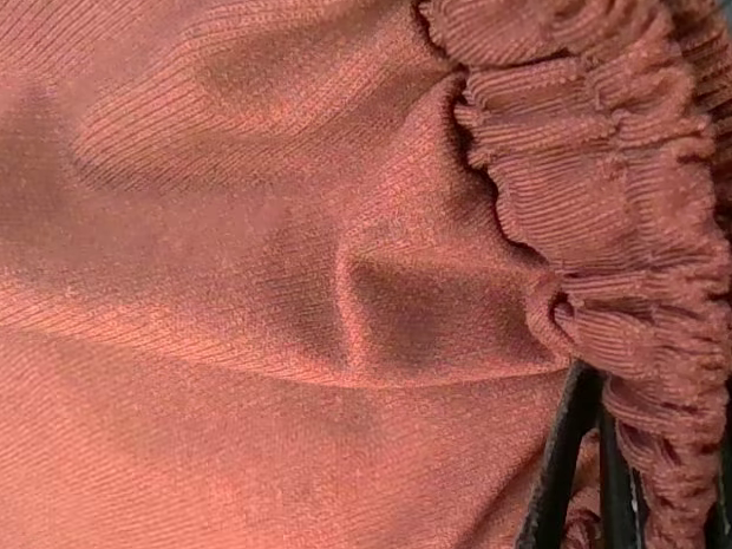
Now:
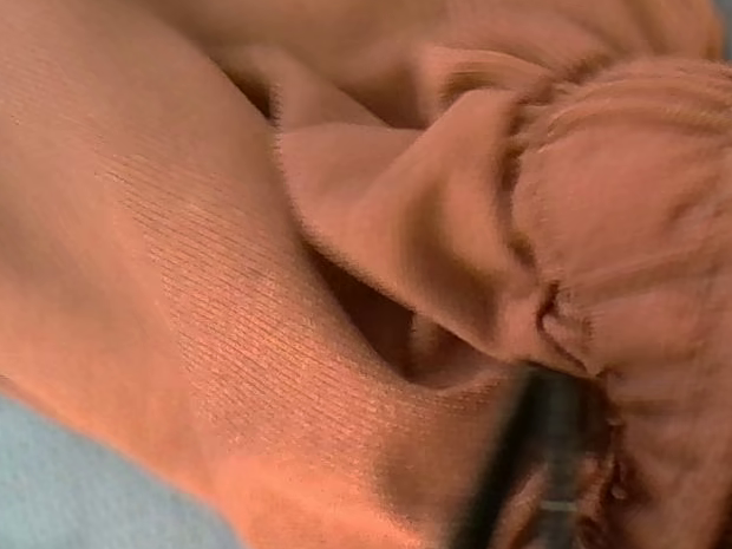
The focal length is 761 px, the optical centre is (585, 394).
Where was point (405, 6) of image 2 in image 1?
out of view
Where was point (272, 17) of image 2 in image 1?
out of view
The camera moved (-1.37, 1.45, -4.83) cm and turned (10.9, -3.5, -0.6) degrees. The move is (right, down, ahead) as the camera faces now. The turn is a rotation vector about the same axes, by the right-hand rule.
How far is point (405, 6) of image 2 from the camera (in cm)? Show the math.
In image 1: out of view, so can't triangulate
Estimated depth ≈ 15.8 cm
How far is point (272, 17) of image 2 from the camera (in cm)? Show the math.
In image 1: out of view, so can't triangulate
Estimated depth ≈ 16.4 cm
